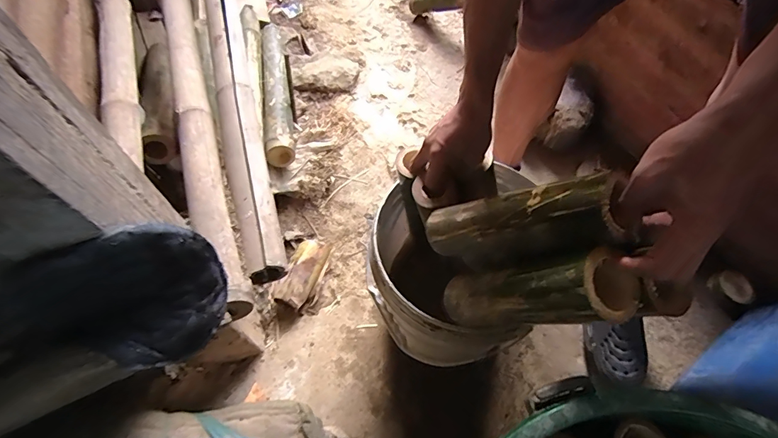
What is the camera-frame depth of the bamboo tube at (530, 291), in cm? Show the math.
Edges: (444, 290), (640, 285)
Actual size across the line of sight ≈ 21.1 cm
Apparent size = sqrt((640 - 444)^2 + (290 - 285)^2) = 196 px
Focal length ≈ 420 px
Distance from the camera = focal length * actual size / apparent size = 420 * 21.1 / 196 = 45.2 cm
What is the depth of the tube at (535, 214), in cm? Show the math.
Edges: (427, 239), (611, 197)
Actual size across the line of sight ≈ 20.3 cm
Apparent size = sqrt((611 - 427)^2 + (239 - 197)^2) = 189 px
Distance from the camera = focal length * actual size / apparent size = 420 * 20.3 / 189 = 45.1 cm
